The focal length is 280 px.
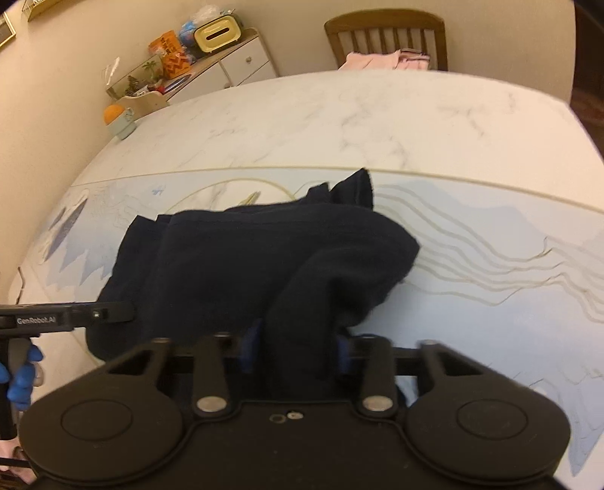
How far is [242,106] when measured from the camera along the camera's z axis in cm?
47.6

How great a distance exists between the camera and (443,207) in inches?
8.87

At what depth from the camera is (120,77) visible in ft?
2.473

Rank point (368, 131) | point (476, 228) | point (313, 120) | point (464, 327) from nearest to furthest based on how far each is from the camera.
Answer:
point (464, 327) < point (476, 228) < point (368, 131) < point (313, 120)

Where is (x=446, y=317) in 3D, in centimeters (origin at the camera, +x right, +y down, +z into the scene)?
(10.4, 3.9, 17.8)

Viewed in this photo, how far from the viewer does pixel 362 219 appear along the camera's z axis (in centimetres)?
16.2

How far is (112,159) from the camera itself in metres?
0.636

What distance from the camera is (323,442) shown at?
0.048 m

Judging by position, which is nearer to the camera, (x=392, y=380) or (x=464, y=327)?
(x=392, y=380)

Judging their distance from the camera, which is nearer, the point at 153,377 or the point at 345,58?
the point at 153,377

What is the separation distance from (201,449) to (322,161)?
0.305 meters

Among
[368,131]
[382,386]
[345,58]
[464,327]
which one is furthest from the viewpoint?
[345,58]

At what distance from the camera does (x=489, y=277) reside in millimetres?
180

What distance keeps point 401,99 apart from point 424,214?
21.8 cm

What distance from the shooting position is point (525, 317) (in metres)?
0.154

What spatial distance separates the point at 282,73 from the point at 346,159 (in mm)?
1159

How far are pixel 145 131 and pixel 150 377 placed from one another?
2.630 ft

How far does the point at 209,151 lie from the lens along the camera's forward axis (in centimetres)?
41.0

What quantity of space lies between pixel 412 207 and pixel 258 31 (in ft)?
4.053

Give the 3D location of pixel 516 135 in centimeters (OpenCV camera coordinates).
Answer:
(26.3, -15.2, 24.2)

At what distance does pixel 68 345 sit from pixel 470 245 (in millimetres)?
490

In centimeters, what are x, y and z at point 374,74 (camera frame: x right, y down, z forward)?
(13.2, -32.6, 40.4)
